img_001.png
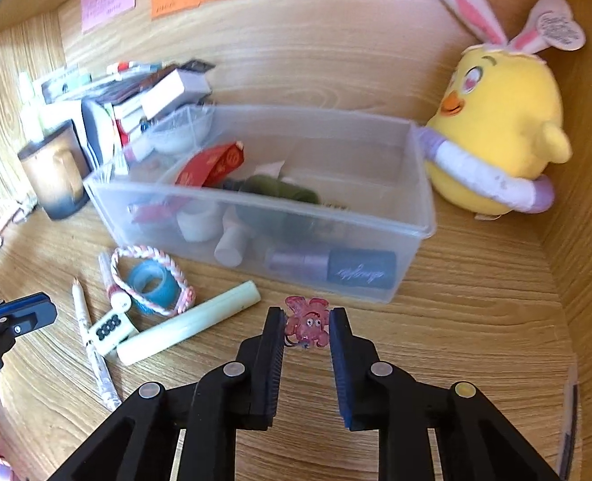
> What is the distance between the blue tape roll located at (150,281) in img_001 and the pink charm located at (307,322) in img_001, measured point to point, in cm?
14.2
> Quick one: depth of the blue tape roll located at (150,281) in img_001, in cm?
19.7
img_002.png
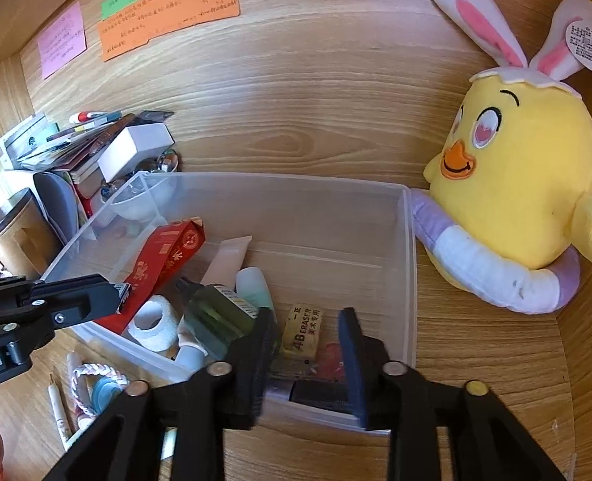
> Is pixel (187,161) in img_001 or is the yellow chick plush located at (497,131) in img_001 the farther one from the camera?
pixel (187,161) in img_001
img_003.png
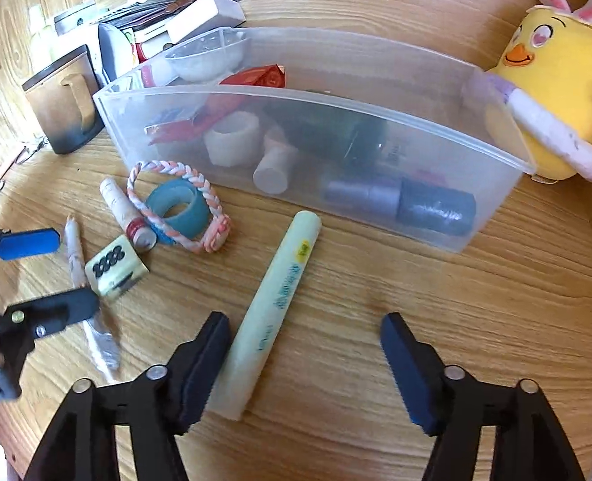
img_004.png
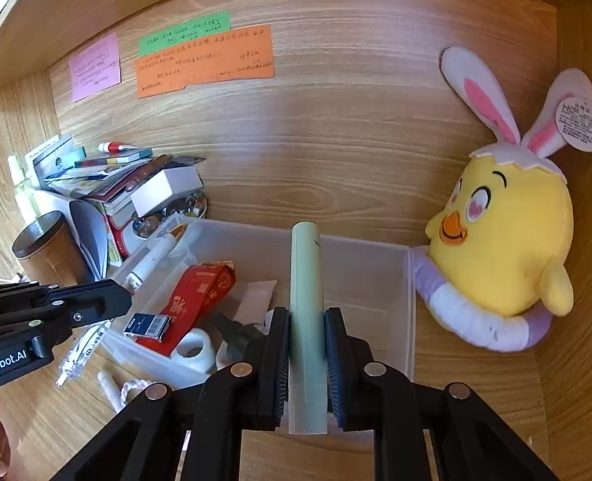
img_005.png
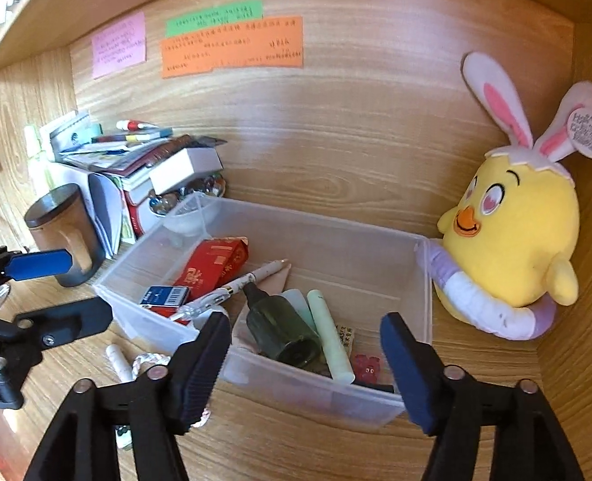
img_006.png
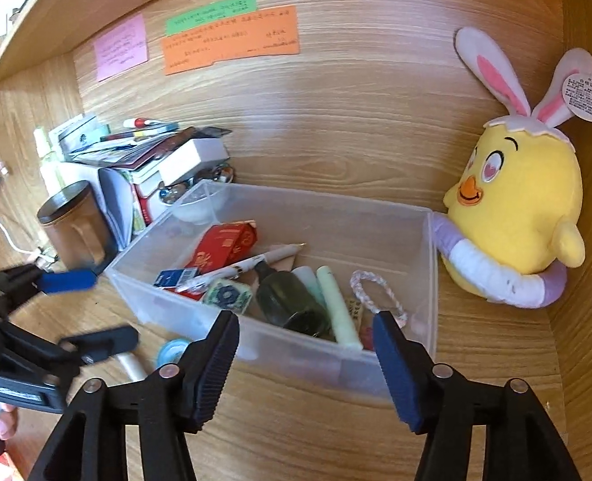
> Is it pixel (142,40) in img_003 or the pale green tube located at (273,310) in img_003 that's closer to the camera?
pale green tube located at (273,310) in img_003
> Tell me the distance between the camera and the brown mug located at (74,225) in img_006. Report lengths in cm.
25.2
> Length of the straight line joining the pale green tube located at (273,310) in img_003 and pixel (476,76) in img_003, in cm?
23.2
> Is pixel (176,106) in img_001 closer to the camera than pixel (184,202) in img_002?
No
